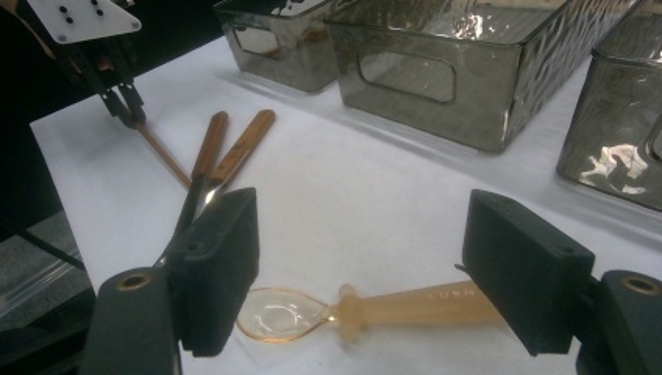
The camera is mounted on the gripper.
If I'm looking through this camera, how far away is the spoon near (375, 307), in inches? The range from the camera to the spoon near (375, 307) is 6.3 inches.
Which has the larger distance to the camera, the surface at (558, 119) or the surface at (183, 285)? Looking at the surface at (558, 119) and the surface at (183, 285), the one further back is the surface at (558, 119).
Is the surface at (659, 267) more than 10 inches from where the picture was taken? Yes or no? no
What depth does the camera see the surface at (170, 263) at, in inches? Looking through the camera, the surface at (170, 263) is about 2.6 inches away.
depth check: the surface at (119, 108) vs the surface at (328, 183), which is farther Of the surface at (119, 108) and the surface at (328, 183), the one with the larger depth is the surface at (119, 108).
From the surface at (328, 183), how far is the spoon near (375, 307), in inches? The vector from the surface at (328, 183) to the spoon near (375, 307) has a length of 4.2 inches.
If I'm looking through this camera, how far away is the surface at (199, 127), in inches? The z-distance from the camera to the surface at (199, 127) is 13.5 inches.
What is the direct line distance between the surface at (659, 267) and the surface at (558, 119), in inches? In the real scene, the surface at (659, 267) and the surface at (558, 119) are separated by 4.8 inches, point to point.
